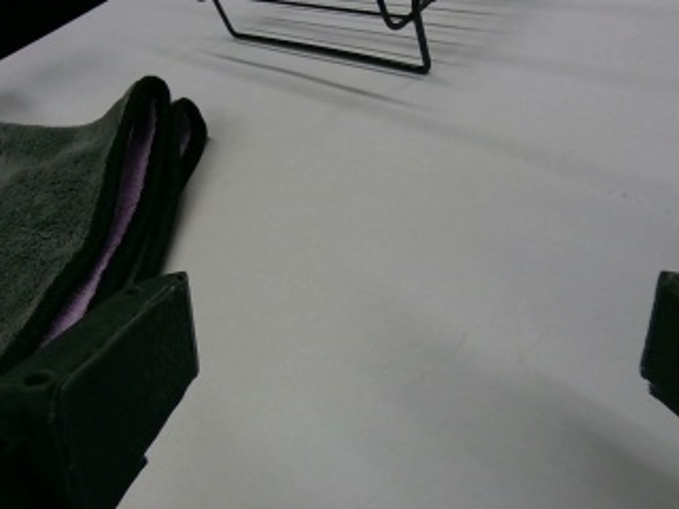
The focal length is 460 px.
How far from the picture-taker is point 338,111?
25.6 centimetres

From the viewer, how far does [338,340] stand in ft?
0.525

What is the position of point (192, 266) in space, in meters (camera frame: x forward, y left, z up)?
(0.211, 0.065, -0.005)

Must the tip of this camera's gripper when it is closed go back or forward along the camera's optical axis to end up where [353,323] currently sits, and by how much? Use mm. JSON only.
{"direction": "forward", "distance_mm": 51}

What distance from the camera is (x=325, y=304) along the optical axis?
0.172 m

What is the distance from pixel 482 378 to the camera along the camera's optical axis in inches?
5.29

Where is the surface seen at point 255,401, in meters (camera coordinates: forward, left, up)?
(0.155, 0.027, -0.049)

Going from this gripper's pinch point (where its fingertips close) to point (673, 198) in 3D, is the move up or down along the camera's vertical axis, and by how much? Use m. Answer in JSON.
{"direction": "up", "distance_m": 0.026}

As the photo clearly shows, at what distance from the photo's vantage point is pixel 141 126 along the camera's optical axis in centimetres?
24.5

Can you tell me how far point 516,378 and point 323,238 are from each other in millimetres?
96

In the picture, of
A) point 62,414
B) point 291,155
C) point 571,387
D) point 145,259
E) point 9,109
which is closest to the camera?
point 62,414

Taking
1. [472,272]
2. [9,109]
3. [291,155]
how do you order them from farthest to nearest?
[9,109], [291,155], [472,272]

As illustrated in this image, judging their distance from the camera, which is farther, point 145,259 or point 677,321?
point 145,259

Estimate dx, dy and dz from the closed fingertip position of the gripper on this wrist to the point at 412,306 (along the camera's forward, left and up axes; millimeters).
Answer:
(48, -8, -12)

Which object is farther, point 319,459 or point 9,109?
point 9,109

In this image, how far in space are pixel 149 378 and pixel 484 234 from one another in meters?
0.129

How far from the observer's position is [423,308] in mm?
157

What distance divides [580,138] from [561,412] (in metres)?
0.118

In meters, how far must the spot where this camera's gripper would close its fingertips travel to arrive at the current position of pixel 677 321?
0.055

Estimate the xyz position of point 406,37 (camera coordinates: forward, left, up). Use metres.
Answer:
(0.286, -0.042, 0.136)

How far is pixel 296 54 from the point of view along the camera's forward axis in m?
0.320

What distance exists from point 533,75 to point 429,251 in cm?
11.9

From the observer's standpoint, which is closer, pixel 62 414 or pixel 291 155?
pixel 62 414

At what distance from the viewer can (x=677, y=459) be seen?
4.15 inches

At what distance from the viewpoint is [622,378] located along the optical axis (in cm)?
12.1

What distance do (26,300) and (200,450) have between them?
0.106m

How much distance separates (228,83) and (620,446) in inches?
12.06
